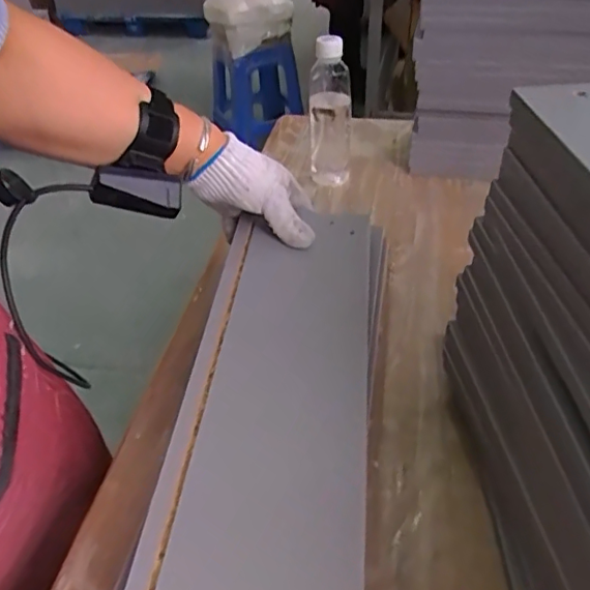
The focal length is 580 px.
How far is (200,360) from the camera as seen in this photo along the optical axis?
43.9cm

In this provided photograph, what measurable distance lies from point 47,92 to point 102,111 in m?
0.039

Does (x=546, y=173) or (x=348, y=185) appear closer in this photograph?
(x=546, y=173)

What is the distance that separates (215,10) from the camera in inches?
92.20

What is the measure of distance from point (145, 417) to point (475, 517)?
0.284 metres

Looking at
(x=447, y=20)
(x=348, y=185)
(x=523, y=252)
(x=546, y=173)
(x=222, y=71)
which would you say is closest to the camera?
(x=546, y=173)

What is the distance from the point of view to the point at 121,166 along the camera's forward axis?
18.32 inches

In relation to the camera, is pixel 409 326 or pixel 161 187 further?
pixel 409 326

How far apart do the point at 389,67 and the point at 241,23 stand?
65.5 centimetres

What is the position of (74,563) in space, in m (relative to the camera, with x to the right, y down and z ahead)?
(-0.157, 0.191, 0.410)

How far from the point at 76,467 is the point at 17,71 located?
13.62 inches

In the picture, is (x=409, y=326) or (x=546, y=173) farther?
(x=409, y=326)

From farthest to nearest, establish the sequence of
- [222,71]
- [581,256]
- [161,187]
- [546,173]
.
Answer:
1. [222,71]
2. [161,187]
3. [546,173]
4. [581,256]

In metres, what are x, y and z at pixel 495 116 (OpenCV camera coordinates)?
(0.231, -0.206, 0.665)

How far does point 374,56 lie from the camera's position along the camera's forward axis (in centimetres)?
252.4

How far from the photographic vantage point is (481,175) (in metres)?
0.737

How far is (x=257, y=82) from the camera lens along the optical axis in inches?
101.78

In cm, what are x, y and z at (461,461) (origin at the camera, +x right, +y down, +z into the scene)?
(12.9, 12.9, 44.8)

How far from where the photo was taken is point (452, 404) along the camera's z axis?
18.63 inches

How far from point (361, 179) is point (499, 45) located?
0.839 feet

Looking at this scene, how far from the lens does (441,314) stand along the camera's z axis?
57.8 cm

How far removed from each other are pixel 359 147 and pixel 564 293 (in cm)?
57.1

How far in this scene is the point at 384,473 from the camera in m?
0.445
